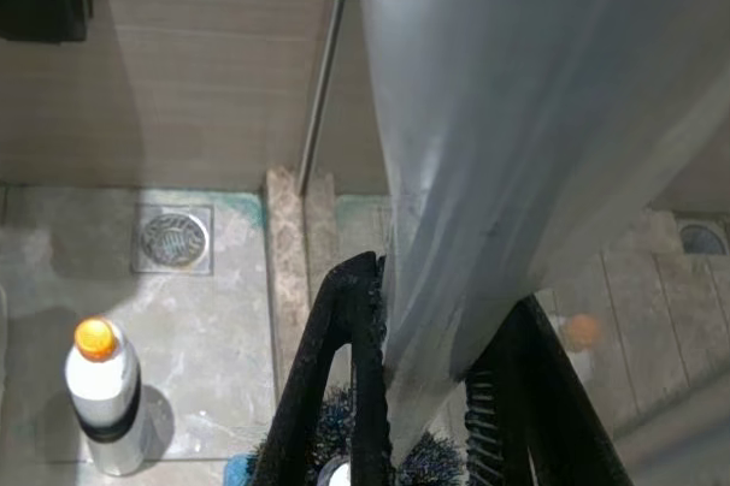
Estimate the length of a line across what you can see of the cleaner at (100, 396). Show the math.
Actual span ≈ 6.1 cm
Edge pixels: (73, 399), (140, 393)
Apparent span = √((140 - 73)² + (399 - 393)²) = 67 px
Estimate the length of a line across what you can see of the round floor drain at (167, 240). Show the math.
Actual span ≈ 8.5 cm
Edge pixels: (140, 240), (207, 240)
Apparent span = 207 - 140 = 67 px
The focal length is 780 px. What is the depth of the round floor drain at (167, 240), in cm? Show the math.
Distance from the camera = focal length × actual span / apparent span = 780 × 8.5 / 67 = 99.0 cm
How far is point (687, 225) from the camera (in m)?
1.126
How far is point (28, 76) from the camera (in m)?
0.816
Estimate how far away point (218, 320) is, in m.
0.954
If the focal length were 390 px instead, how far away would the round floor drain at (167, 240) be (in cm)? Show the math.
Distance from the camera = focal length × actual span / apparent span = 390 × 8.5 / 67 = 49.5 cm
